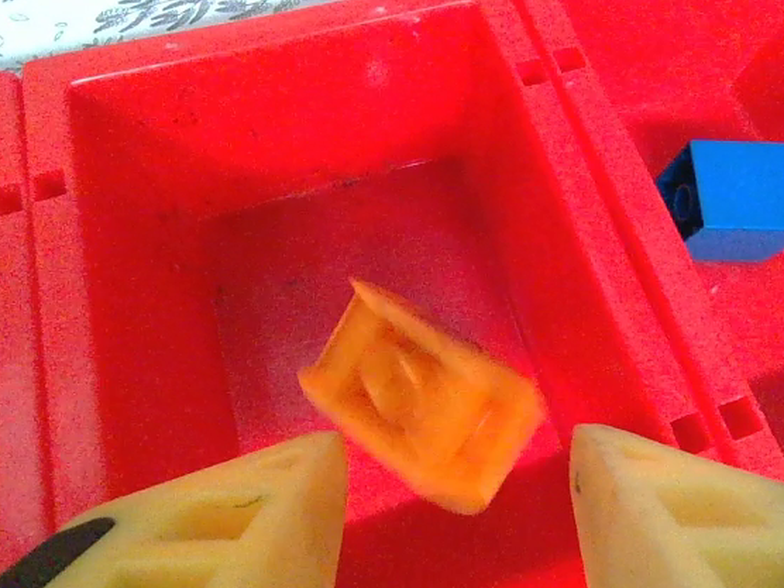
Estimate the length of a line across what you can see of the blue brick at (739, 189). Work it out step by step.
Real size ≈ 4.2 cm
Endpoints: (739, 143), (739, 261)
Size in the image = 261 − 143 = 118 px
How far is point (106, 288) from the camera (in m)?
0.117
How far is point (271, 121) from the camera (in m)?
0.158
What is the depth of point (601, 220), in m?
0.121
